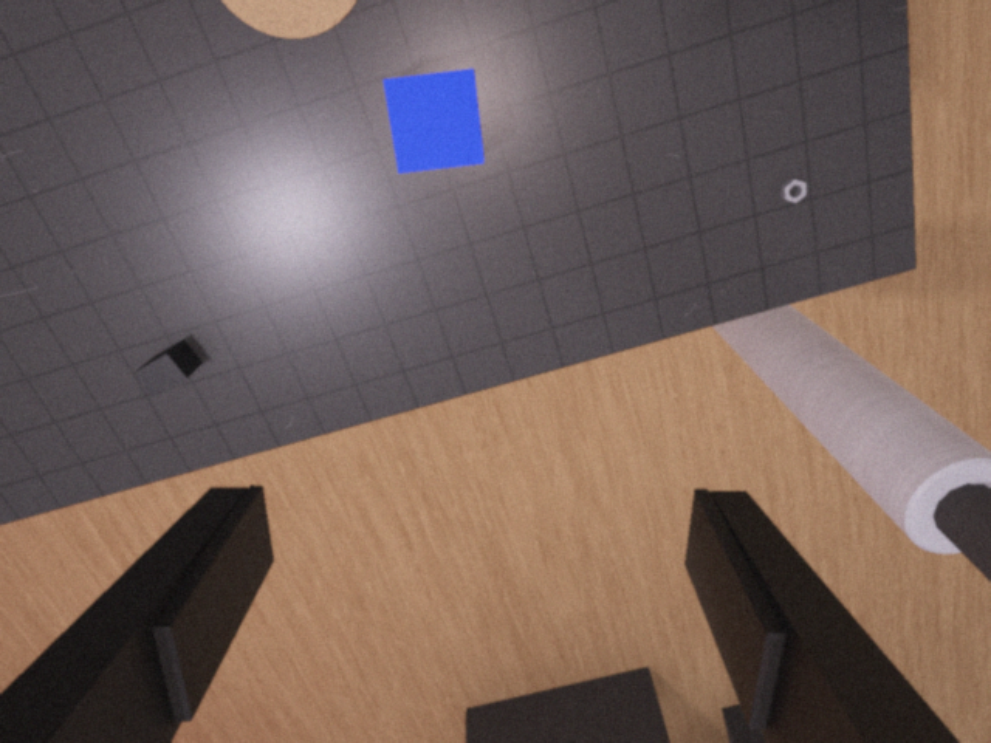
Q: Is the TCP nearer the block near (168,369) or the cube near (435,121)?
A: cube
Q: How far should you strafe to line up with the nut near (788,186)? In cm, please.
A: right 18.4
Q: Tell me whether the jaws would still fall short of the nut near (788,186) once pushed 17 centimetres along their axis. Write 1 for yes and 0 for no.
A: 1
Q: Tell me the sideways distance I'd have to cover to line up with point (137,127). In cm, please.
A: left 22.1
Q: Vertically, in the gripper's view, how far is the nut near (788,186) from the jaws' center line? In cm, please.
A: up 1.7
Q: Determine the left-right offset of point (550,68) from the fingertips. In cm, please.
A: right 3.1
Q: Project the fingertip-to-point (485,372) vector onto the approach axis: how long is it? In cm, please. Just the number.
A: 35.1
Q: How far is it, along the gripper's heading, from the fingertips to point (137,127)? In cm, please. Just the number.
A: 33.6
